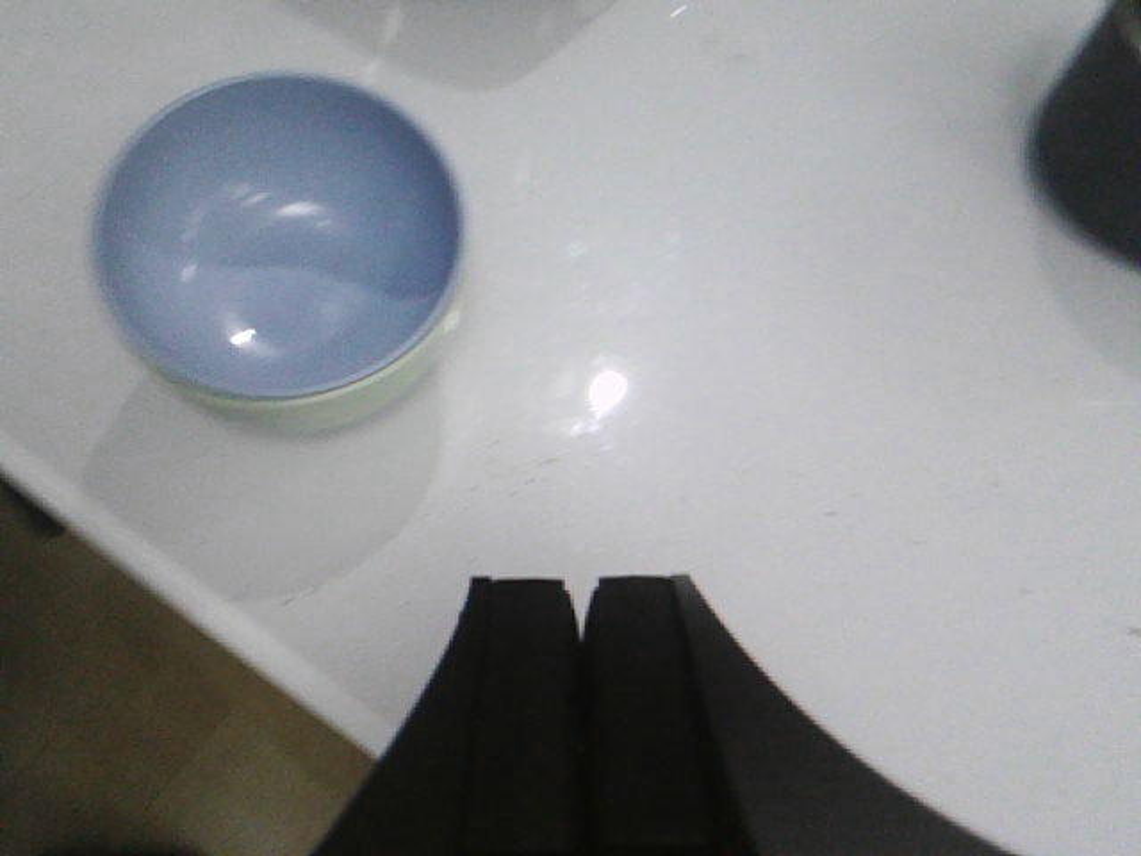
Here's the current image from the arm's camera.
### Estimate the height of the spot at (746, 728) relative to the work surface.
24.7 centimetres

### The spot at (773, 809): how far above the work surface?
25.4 centimetres

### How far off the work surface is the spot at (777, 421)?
0.0 centimetres

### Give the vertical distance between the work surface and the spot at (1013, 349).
0.0 centimetres

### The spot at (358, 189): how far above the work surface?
4.9 centimetres

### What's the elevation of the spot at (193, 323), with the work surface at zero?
2.8 centimetres

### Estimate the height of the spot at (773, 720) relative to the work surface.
24.6 centimetres

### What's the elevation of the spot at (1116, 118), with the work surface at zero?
6.4 centimetres

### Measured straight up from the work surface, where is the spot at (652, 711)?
24.0 centimetres

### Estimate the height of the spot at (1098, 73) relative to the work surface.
7.1 centimetres

